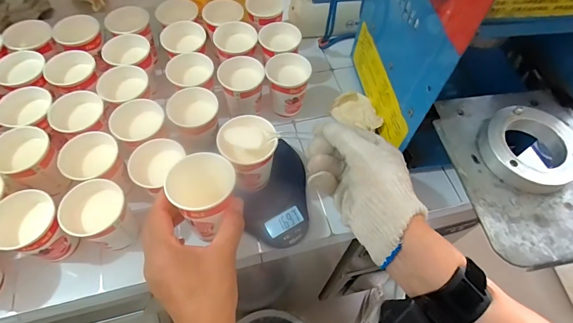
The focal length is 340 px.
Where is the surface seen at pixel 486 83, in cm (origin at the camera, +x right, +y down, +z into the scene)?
(33.5, -13.1, 57.1)

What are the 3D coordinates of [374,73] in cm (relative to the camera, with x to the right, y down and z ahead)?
(13.5, -13.5, 52.6)

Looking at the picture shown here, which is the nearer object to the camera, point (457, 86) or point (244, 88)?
point (244, 88)

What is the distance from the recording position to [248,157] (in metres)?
0.389

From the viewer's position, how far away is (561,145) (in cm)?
36.9

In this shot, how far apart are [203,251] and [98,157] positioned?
22.5cm

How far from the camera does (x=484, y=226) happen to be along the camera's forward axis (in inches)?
13.18

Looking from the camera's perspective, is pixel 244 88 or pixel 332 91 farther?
pixel 332 91

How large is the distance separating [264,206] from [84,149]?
239 mm

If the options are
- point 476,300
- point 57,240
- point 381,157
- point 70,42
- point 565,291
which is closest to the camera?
point 476,300

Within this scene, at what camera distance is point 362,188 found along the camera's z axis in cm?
31.3

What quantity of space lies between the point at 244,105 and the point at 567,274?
1273mm

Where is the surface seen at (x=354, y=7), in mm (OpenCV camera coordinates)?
(126, -286, 633)

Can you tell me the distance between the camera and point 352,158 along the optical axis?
330 millimetres

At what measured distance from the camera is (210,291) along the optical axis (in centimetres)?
29.2

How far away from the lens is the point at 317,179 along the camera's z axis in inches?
13.29

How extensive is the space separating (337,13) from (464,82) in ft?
0.873

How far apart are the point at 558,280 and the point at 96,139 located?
1470 millimetres

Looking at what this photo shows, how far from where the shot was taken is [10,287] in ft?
1.374

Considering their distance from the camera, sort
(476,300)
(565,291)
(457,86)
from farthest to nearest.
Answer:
(565,291), (457,86), (476,300)

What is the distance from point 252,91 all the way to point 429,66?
240 millimetres

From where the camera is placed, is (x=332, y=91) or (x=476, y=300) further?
(x=332, y=91)

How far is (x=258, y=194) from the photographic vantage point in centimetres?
45.6
